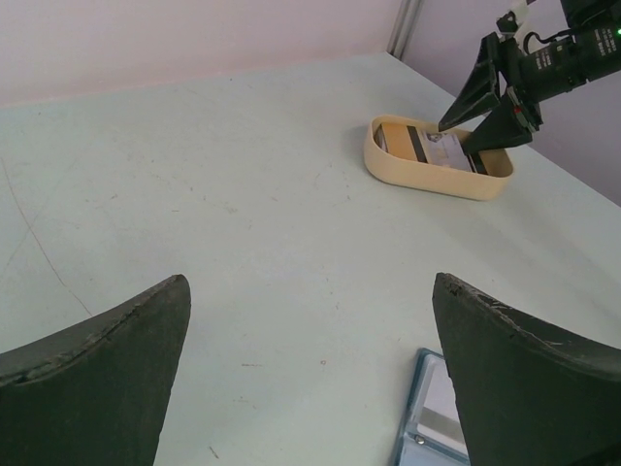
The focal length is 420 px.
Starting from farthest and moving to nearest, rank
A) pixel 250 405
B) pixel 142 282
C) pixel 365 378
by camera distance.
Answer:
pixel 142 282
pixel 365 378
pixel 250 405

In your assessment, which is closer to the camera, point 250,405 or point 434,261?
point 250,405

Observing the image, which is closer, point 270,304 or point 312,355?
point 312,355

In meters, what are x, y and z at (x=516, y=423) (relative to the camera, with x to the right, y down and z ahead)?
(0.044, 0.041, 0.088)

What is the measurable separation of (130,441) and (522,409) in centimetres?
9.0

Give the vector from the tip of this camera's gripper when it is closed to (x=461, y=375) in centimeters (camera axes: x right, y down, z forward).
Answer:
(4.4, 2.3, -2.9)

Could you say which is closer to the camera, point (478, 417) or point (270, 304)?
point (478, 417)

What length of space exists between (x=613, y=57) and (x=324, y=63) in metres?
0.45

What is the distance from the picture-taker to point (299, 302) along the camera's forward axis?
0.38 meters

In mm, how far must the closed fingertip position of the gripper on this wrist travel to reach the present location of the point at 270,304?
226

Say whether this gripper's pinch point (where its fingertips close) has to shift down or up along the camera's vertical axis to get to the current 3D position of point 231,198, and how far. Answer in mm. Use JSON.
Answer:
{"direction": "up", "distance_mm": 56}

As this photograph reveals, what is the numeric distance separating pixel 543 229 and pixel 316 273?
313mm

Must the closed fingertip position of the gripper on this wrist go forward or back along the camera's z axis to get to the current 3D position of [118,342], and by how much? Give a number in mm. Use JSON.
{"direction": "back", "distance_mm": 54}

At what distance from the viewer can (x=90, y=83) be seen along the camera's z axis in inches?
21.24

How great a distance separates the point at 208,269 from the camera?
1.253 ft

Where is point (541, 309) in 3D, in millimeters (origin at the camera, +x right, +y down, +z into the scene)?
(238, 78, 423)

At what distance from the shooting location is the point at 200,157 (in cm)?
49.2

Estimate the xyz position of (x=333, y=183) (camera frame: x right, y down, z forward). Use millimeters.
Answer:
(28, -60, 504)

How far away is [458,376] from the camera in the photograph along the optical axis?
123mm

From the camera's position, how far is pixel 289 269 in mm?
399

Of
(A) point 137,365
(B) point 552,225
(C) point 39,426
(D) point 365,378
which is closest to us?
(C) point 39,426

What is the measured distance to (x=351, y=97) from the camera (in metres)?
0.67

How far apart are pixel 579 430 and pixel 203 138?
508mm

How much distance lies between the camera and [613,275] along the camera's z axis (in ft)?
1.58

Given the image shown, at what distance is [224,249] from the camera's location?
1.320 ft

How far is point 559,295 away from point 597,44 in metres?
0.26

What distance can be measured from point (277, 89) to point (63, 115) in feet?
0.96
